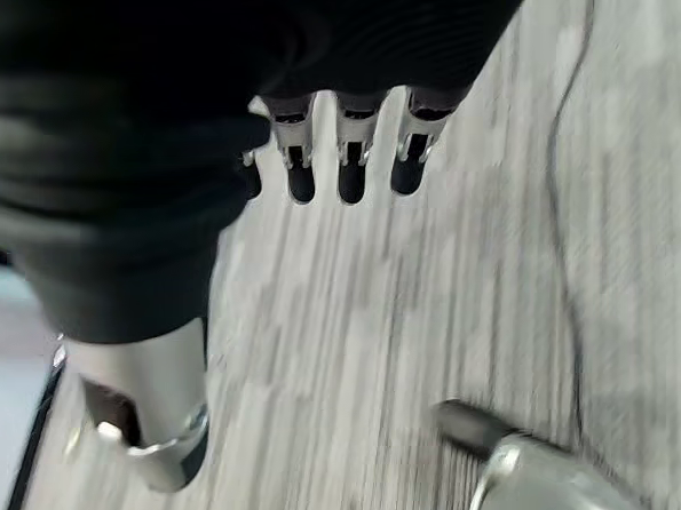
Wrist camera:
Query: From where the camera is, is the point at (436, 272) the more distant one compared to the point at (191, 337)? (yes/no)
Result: yes
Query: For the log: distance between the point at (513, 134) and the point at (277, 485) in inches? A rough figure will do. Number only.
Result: 32
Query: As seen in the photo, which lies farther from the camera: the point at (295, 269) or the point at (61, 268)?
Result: point at (295, 269)
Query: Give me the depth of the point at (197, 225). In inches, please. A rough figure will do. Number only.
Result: 2
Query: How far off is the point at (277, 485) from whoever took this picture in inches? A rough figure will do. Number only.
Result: 27
